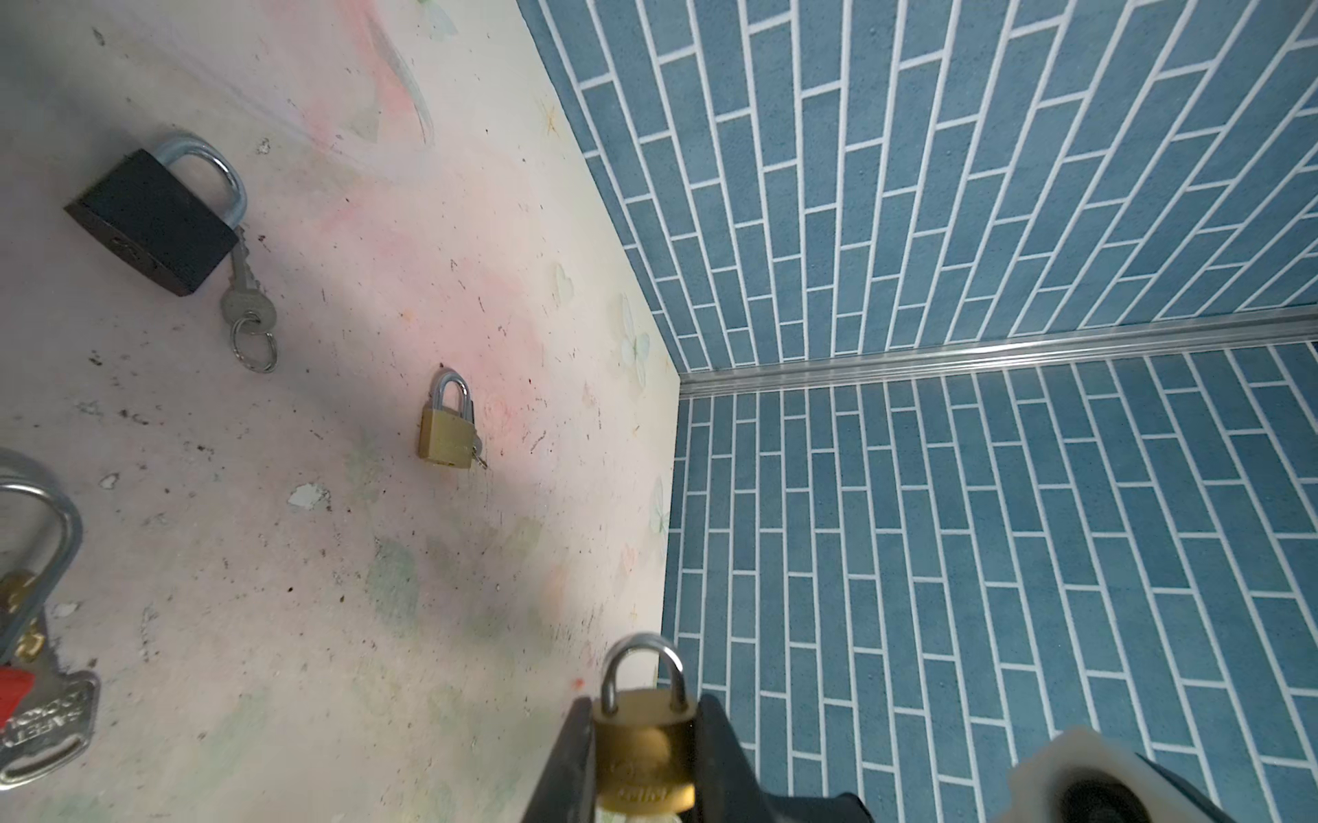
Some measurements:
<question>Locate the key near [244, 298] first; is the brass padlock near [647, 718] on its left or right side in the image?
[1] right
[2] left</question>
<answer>[1] right</answer>
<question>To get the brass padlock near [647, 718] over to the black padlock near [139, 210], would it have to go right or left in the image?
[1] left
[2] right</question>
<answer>[1] left</answer>
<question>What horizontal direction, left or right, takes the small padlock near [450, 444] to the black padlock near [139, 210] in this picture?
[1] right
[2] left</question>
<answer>[2] left</answer>
